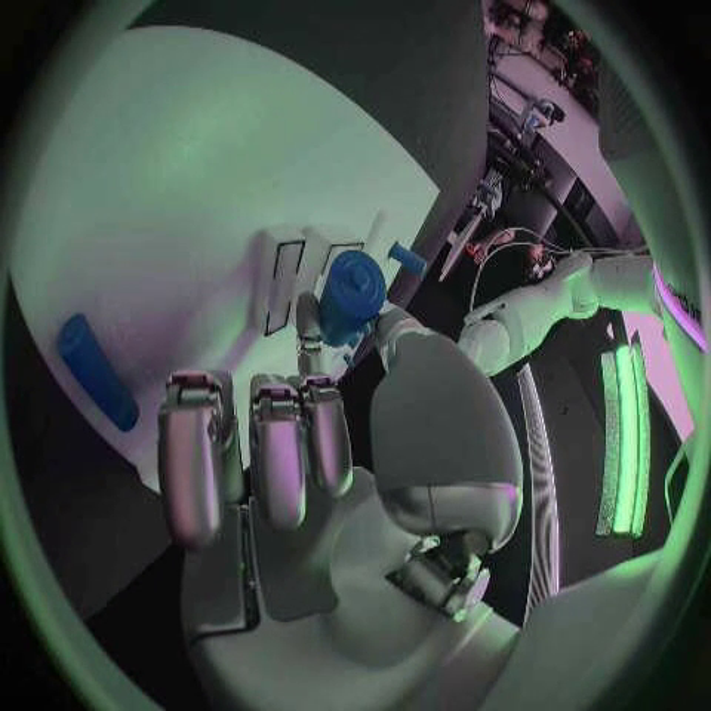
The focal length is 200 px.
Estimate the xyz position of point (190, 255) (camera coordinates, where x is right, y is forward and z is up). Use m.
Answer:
(-0.069, 0.065, 0.034)

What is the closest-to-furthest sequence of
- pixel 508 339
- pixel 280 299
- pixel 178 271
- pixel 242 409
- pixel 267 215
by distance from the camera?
pixel 178 271
pixel 267 215
pixel 280 299
pixel 242 409
pixel 508 339

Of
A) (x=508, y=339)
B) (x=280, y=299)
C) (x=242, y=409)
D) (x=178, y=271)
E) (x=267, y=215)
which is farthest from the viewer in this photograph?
(x=508, y=339)

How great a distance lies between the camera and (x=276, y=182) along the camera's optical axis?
78mm

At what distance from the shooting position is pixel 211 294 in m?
0.086

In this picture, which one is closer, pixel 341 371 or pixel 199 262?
pixel 199 262

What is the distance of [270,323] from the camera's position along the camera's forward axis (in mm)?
122

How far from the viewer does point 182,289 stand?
7.0 cm

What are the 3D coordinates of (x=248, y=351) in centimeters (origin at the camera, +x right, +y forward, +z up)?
(-7.7, 13.8, 0.2)

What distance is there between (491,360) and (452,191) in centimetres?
26.9

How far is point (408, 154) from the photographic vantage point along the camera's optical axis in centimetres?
13.9

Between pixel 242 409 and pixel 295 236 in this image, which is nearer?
pixel 295 236

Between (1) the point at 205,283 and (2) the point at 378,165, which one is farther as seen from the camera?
(2) the point at 378,165

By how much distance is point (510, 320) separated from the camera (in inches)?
12.41

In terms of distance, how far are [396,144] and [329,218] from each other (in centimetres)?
7.6

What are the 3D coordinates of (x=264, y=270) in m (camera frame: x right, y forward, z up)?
(-0.048, 0.100, 0.037)

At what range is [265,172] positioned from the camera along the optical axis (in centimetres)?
7.1

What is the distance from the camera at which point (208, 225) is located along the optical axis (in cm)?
6.5

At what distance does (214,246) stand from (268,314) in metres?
0.049

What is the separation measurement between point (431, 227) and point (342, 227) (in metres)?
0.294

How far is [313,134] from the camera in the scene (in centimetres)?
7.4

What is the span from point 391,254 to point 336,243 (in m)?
0.132

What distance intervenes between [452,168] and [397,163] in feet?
0.626
